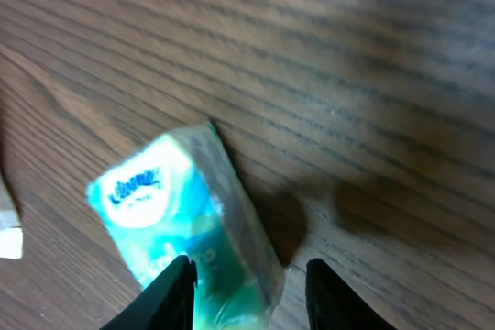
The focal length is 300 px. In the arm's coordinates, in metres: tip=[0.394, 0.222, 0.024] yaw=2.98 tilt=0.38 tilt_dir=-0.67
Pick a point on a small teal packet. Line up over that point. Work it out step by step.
Small teal packet: at (170, 201)
Going straight down, the gripper lands at: (272, 247)
Offset right in the image ≈ -0.031 m
Offset up in the image ≈ 0.020 m
Image right, in the arm's axes = (cos(yaw), sin(yaw)) = (cos(2.98), sin(2.98)) = (-0.987, 0.161)
Image up, in the arm's axes = (-sin(yaw), cos(yaw)) = (-0.161, -0.987)
Move = offset right * image right + offset up * image up = -0.031 * (-0.987, 0.161) + 0.020 * (-0.161, -0.987) = (0.027, -0.025) m
Target = tip + move = (0.394, 0.222) + (0.027, -0.025) = (0.421, 0.197) m
Distance to move = sqrt(0.027^2 + (-0.025)^2) = 0.037 m
Lined up to begin with (within 0.02 m)? 0.037 >= 0.02, so no
